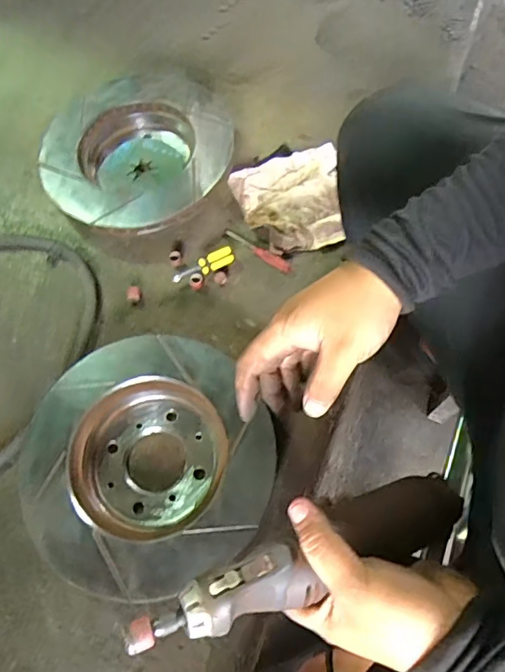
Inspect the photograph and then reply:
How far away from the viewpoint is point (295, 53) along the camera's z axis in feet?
2.514

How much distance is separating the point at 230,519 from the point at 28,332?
0.340 m

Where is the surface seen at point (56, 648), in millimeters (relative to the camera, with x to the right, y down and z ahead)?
(-185, 295, 463)

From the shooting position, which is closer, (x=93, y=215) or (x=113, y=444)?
(x=113, y=444)

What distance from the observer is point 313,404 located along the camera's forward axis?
31.6 cm

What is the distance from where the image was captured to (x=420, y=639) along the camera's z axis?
24.6 centimetres

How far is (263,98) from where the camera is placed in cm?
74.2

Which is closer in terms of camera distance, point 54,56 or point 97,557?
point 97,557

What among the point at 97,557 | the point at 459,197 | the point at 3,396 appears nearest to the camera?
the point at 459,197

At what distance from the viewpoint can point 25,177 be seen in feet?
2.285

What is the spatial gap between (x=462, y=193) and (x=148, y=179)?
48.3 centimetres

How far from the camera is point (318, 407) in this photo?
0.316 m

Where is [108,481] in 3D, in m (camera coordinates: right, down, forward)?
(-0.152, 0.154, 0.520)

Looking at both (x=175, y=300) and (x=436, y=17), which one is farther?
(x=436, y=17)

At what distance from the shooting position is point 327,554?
0.268 meters

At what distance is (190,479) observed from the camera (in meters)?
0.517

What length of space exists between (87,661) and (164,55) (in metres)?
0.814

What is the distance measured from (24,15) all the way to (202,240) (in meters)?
0.551

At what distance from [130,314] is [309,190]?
0.901 feet

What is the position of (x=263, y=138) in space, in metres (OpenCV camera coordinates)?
(0.016, -0.288, 0.714)

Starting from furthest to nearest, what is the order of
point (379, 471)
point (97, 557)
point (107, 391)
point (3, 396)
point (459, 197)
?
point (379, 471)
point (3, 396)
point (107, 391)
point (97, 557)
point (459, 197)

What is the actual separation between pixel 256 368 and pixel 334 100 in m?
0.561

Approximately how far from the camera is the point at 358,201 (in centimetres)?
46.8
